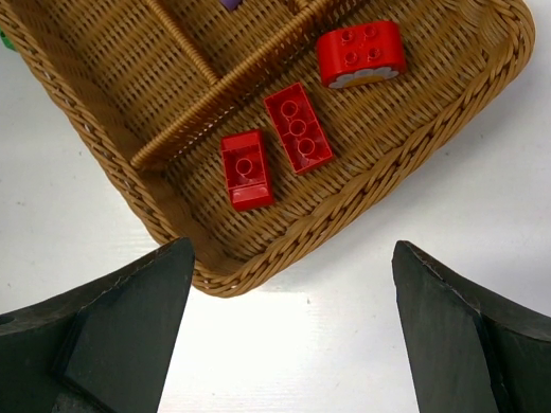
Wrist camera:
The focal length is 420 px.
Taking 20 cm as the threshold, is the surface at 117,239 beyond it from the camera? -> Yes.
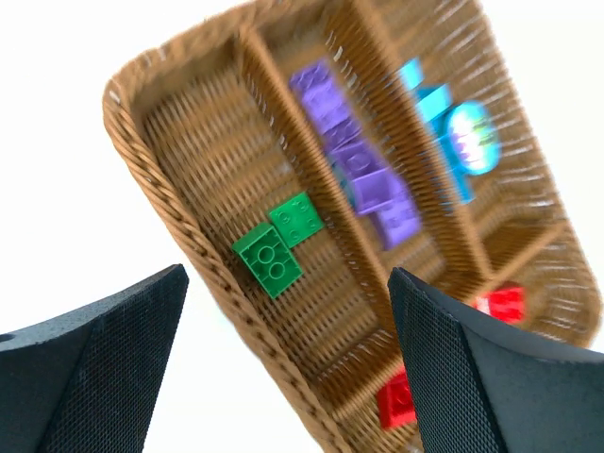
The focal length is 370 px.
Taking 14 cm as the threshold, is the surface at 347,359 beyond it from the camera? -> Yes.
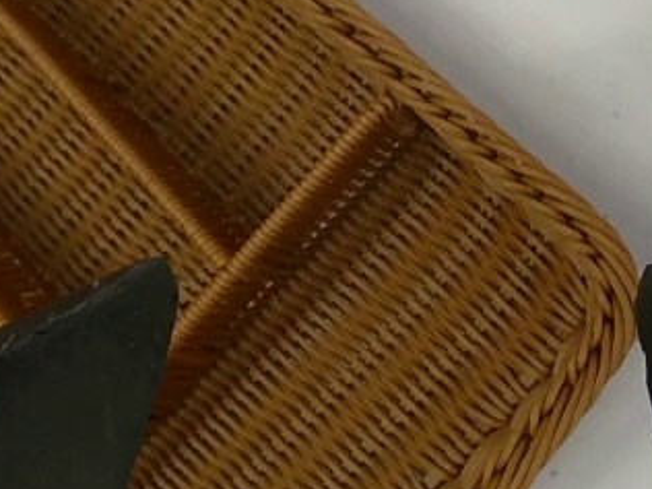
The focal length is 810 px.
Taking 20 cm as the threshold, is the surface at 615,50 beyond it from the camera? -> Yes.
